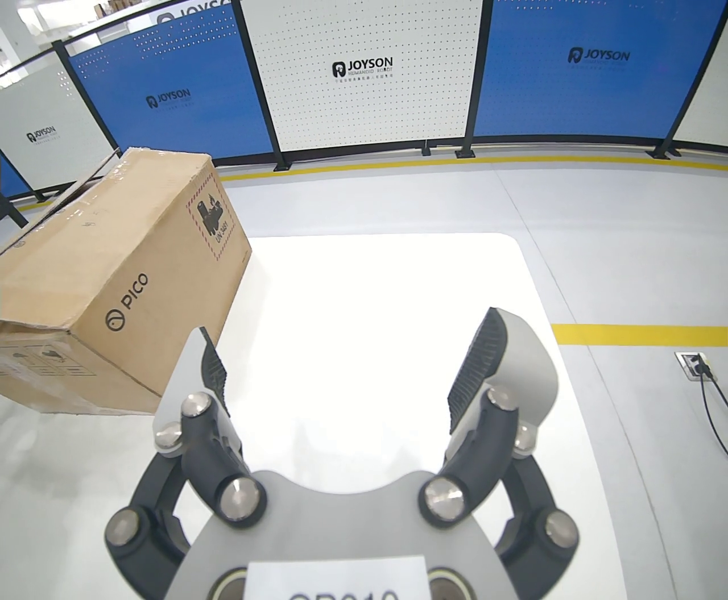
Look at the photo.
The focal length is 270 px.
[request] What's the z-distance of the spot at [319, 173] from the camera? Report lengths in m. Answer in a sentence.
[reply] The distance between the lens and the spot at [319, 173] is 2.125 m.
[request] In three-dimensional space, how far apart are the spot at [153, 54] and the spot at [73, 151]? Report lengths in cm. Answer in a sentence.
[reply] Measured point to point, the spot at [153, 54] and the spot at [73, 151] are 127.4 cm apart.
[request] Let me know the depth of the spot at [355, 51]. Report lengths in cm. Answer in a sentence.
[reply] Looking through the camera, the spot at [355, 51] is about 170.0 cm away.
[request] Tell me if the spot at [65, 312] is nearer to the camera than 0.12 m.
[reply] no
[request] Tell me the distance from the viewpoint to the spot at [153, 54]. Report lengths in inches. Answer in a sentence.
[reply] The z-distance from the camera to the spot at [153, 54] is 69.1 in.
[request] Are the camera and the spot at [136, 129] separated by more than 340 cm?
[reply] no
